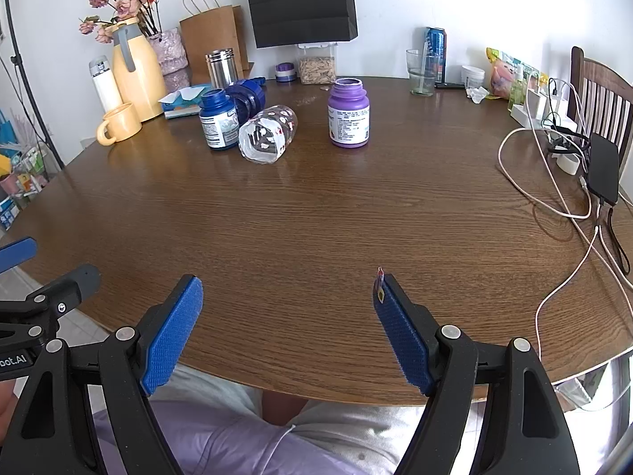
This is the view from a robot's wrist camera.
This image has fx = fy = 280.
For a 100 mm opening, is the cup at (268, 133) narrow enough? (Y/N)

Y

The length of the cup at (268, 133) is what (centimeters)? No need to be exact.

11 cm

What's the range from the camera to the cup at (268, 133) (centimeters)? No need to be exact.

38 cm

